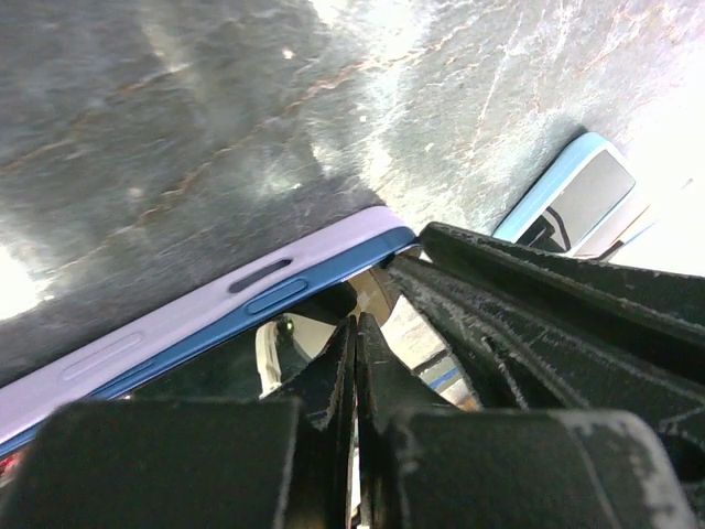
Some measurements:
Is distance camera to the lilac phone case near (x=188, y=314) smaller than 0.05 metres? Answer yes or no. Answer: no
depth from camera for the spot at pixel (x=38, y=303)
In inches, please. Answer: approximately 3.4 inches
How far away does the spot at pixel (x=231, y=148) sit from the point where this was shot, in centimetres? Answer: approximately 8.9 centimetres
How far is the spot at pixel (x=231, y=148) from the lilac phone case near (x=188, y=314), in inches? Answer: approximately 1.7 inches
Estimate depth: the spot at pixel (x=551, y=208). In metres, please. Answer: approximately 0.226 metres
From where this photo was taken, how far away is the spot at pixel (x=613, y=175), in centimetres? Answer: approximately 25.5 centimetres
